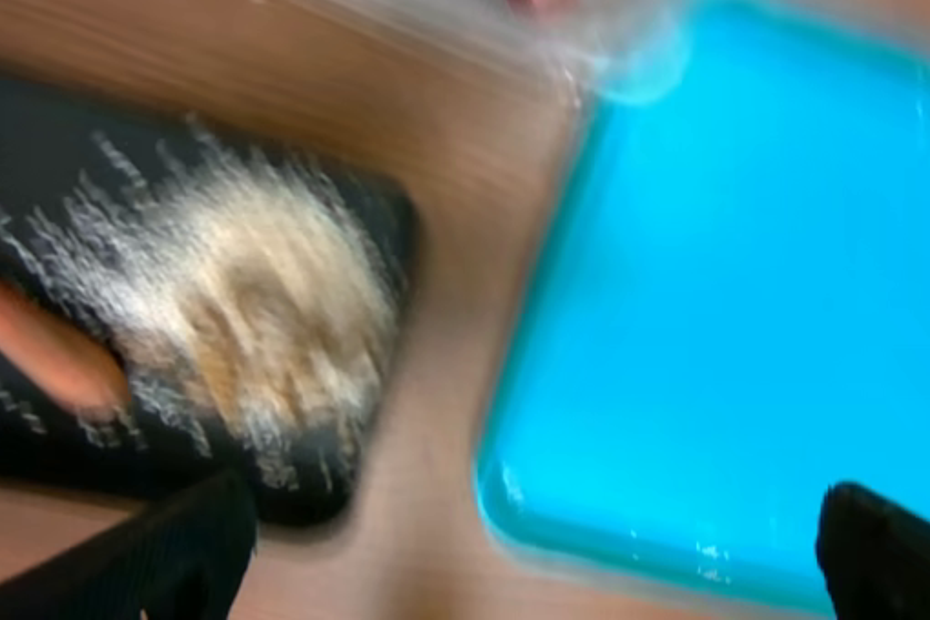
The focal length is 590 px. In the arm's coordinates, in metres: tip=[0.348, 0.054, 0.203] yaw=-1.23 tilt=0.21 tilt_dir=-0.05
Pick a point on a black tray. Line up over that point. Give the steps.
Black tray: at (35, 134)
Spot straight below the gripper: (500, 253)
Error right in the picture ~ -0.209 m
Error up in the picture ~ 0.055 m
Picture right, in the arm's axes = (cos(yaw), sin(yaw)) = (cos(-1.23), sin(-1.23)) = (0.334, -0.942)
Picture up, in the arm's axes = (-sin(yaw), cos(yaw)) = (0.942, 0.334)
Move = error right * picture right + error up * picture up = -0.209 * (0.334, -0.942) + 0.055 * (0.942, 0.334) = (-0.018, 0.215) m
Goal = tip + move = (0.348, 0.054) + (-0.018, 0.215) = (0.330, 0.269) m
Length of the move = sqrt((-0.018)**2 + 0.215**2) = 0.216 m
Lined up before the move (within 0.02 m)? 0.216 >= 0.02, so no
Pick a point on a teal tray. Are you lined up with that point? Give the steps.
Teal tray: at (821, 316)
Spot straight below the gripper: (500, 253)
Error right in the picture ~ 0.173 m
Error up in the picture ~ -0.034 m
Picture right, in the arm's axes = (cos(yaw), sin(yaw)) = (cos(-1.23), sin(-1.23)) = (0.334, -0.942)
Picture up, in the arm's axes = (-sin(yaw), cos(yaw)) = (0.942, 0.334)
Move = error right * picture right + error up * picture up = 0.173 * (0.334, -0.942) + (-0.034) * (0.942, 0.334) = (0.026, -0.174) m
Goal = tip + move = (0.348, 0.054) + (0.026, -0.174) = (0.374, -0.120) m
Length of the move = sqrt(0.026**2 + (-0.174)**2) = 0.176 m
Lined up (within 0.02 m)? 0.176 >= 0.02, so no
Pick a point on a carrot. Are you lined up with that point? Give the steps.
Carrot: at (64, 361)
Spot straight below the gripper: (500, 253)
Error right in the picture ~ -0.202 m
Error up in the picture ~ -0.046 m
Picture right, in the arm's axes = (cos(yaw), sin(yaw)) = (cos(-1.23), sin(-1.23)) = (0.334, -0.942)
Picture up, in the arm's axes = (-sin(yaw), cos(yaw)) = (0.942, 0.334)
Move = error right * picture right + error up * picture up = -0.202 * (0.334, -0.942) + (-0.046) * (0.942, 0.334) = (-0.111, 0.175) m
Goal = tip + move = (0.348, 0.054) + (-0.111, 0.175) = (0.237, 0.229) m
Length of the move = sqrt((-0.111)**2 + 0.175**2) = 0.207 m
Lined up (within 0.02 m)? 0.207 >= 0.02, so no
